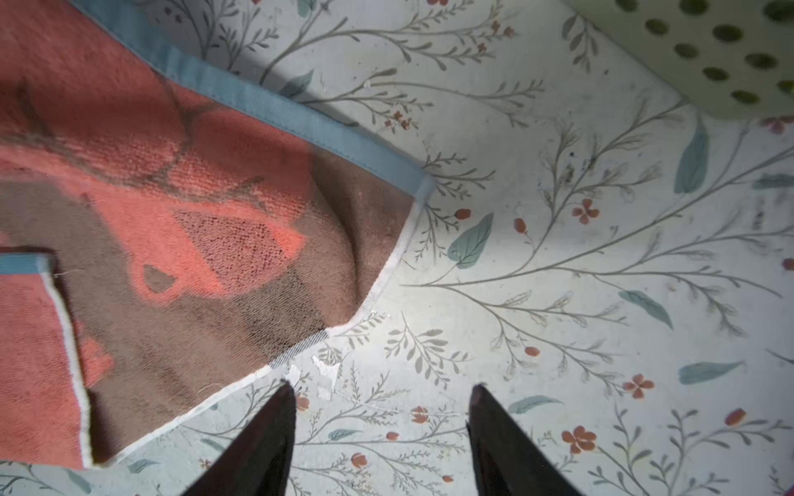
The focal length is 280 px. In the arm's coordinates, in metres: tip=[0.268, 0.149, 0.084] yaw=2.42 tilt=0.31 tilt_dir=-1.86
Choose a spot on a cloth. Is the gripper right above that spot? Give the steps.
Cloth: pixel (219, 236)
Going straight down, the gripper lands at: (396, 306)
Offset right in the picture: about -0.110 m
Offset up in the picture: about 0.038 m
Picture right, in the arm's axes = (cos(yaw), sin(yaw)) = (cos(2.42), sin(2.42)) = (-0.751, 0.661)
Picture up, in the arm's axes = (-sin(yaw), cos(yaw)) = (-0.661, -0.751)
Move = offset right * picture right + offset up * picture up = -0.110 * (-0.751, 0.661) + 0.038 * (-0.661, -0.751) = (0.057, -0.101) m
Goal = tip + move = (0.268, 0.149) + (0.057, -0.101) = (0.325, 0.048) m
Distance to move = sqrt(0.057^2 + (-0.101)^2) = 0.116 m
Lined up (within 0.02 m)? 0.116 >= 0.02, so no
